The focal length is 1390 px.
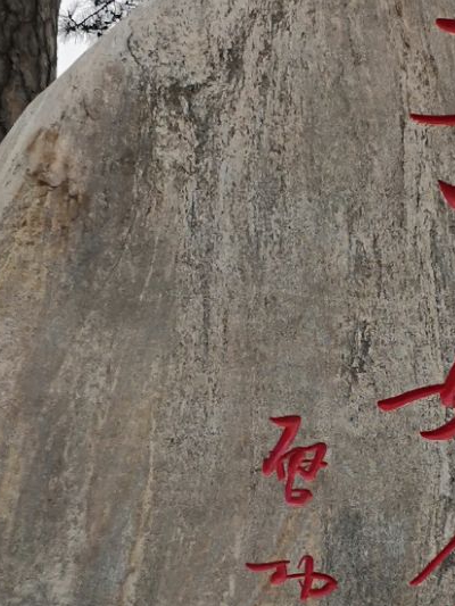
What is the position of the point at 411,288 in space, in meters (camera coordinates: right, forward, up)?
(0.33, 2.47, 0.03)

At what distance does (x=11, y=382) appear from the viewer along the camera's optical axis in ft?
7.95

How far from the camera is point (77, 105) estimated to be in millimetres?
2554

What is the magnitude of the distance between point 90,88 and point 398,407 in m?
0.80

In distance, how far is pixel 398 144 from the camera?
2.53 metres

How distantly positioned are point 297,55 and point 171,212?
0.37m

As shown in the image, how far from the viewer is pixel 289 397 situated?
2.42 metres

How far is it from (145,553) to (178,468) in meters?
0.15

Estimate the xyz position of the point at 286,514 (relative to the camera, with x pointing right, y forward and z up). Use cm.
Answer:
(10, 236, -36)

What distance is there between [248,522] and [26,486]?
380mm

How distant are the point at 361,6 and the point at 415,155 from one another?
30 cm

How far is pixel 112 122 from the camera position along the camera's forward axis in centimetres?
255

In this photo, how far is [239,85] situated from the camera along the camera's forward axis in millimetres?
2588

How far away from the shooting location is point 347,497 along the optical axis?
7.76 ft

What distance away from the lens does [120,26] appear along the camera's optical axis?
2647 mm

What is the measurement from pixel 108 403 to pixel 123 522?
209 mm

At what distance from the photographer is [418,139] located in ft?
8.32

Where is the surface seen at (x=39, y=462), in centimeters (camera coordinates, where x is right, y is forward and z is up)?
(-32, 239, -27)
